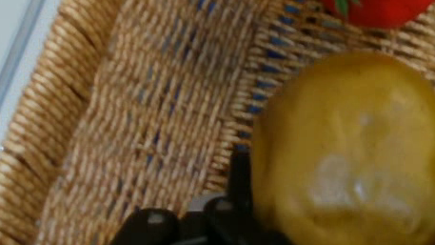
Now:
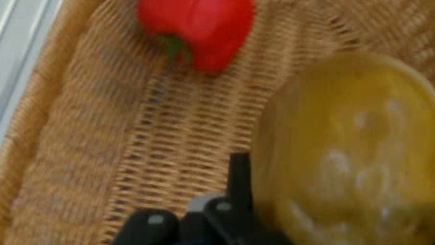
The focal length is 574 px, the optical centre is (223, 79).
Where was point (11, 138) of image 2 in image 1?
[11, 157]
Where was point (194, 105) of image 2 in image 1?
hidden
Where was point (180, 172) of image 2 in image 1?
hidden
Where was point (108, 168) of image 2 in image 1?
[188, 188]
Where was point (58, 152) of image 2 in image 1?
[103, 161]
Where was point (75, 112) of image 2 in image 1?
[133, 88]
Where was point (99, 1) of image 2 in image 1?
out of view
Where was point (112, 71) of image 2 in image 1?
[198, 14]
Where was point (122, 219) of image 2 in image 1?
out of view
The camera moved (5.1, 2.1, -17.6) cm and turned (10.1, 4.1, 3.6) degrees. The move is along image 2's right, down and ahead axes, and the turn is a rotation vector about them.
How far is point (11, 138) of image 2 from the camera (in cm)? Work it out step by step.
Match in image 1: (11, 157)
Lens distortion: small
With the camera's turn undone = (11, 157) rotated by (-10.1, -4.1, -3.6) degrees = (-39, 284)
Parallax in y = 284 − 138 = 146 px
Pixels from centre = 284 − 79 = 205 px
Depth = (focal length × move down − pixels from centre × move ahead) / parallax = (574 × 2.1 − 205 × (-17.6)) / 146 = (1205.4 − (-3608)) / 146 = 4813.4 / 146 = 33.0 cm
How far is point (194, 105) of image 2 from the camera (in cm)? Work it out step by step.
Match in image 1: hidden, so can't triangulate
Depth by eye ≈ 40.2 cm
